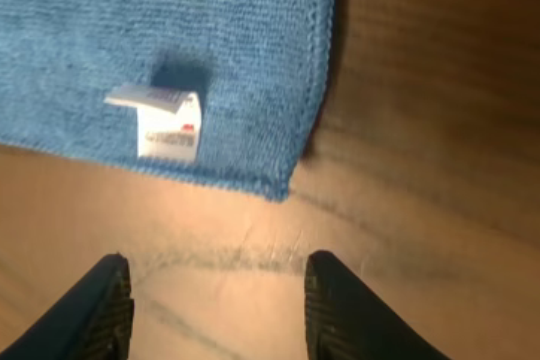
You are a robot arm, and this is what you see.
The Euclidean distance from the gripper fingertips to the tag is 5 cm.
